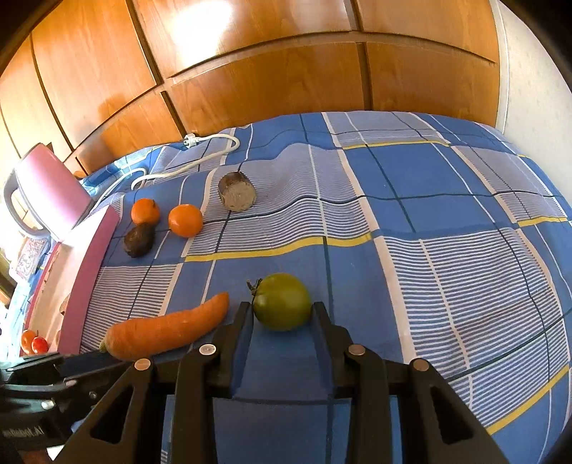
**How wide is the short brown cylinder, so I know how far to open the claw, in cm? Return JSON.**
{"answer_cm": 3.4}

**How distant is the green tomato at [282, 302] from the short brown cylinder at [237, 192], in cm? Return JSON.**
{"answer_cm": 12.7}

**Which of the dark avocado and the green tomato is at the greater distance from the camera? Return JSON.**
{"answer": "dark avocado"}

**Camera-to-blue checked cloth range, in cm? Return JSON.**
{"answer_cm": 14.6}

